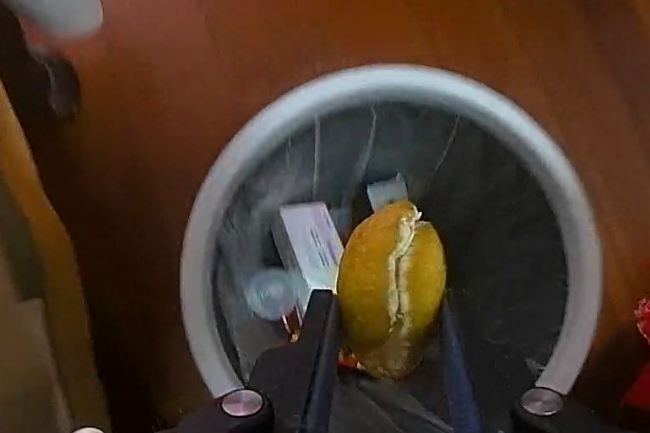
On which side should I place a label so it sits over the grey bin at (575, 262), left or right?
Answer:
right
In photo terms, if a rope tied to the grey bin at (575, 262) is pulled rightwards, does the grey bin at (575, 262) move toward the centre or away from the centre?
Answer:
away from the centre
